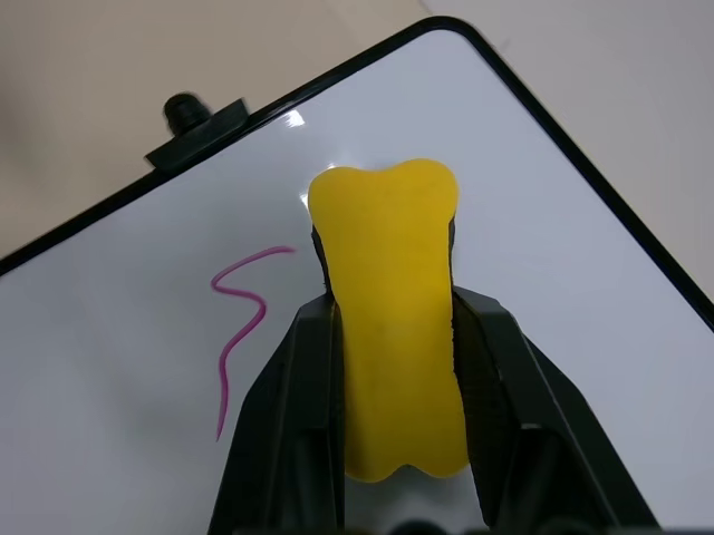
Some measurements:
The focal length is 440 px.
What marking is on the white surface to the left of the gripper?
A wavy purple-pink line
Identify the one closer to the camera: the point at (364,119) or the eraser at pixel (391,323).
The eraser at pixel (391,323).
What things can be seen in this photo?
A whiteboard with a black border and a squiggle on it, a black clip-like piece on its edge, a yellow object and black gripper fingers are in view.
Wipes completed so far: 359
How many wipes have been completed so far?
So far, 359 wipes have been completed.
Determine the distance from the eraser at pixel (391,323) to the point at (299,293).
3.2 centimeters.
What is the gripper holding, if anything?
The gripper is holding a yellow oblong object with rounded, flared ends.
How far back from the lens is the point at (263,372)?
7.3 centimeters.
